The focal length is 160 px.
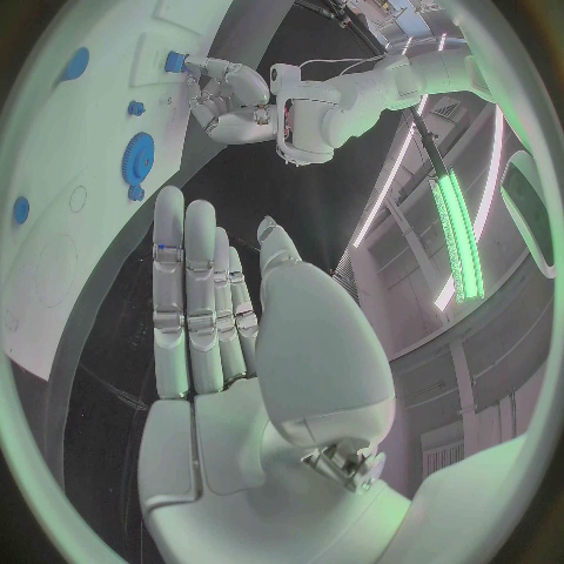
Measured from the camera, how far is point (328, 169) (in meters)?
0.859

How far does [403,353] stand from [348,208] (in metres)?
1.661

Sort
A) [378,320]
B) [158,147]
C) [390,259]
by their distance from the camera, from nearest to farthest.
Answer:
[158,147] → [378,320] → [390,259]

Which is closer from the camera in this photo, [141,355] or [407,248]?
[141,355]

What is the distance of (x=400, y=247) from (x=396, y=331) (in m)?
1.226

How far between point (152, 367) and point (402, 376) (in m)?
2.555

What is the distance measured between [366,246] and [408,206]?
1.074 m

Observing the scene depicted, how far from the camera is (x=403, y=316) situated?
200.4 cm

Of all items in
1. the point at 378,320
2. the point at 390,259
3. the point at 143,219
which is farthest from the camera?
the point at 390,259

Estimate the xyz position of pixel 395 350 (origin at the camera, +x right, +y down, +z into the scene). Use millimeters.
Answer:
(1806, 843, 1907)

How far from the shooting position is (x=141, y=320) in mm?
582

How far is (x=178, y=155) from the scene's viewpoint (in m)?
0.261

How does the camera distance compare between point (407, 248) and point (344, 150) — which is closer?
point (344, 150)

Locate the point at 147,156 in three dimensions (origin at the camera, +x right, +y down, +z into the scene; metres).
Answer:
(-0.176, -0.137, 0.149)

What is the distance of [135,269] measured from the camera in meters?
0.622

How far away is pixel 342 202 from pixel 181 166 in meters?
0.985

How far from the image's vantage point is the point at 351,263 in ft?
6.909

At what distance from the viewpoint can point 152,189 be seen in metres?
0.223

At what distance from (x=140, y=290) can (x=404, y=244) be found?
135.09 inches

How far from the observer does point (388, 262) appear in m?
2.516

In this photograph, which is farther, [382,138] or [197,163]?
[382,138]

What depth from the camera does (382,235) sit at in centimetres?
272.8

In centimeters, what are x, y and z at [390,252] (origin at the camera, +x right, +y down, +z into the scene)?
(216.9, -44.2, 251.4)
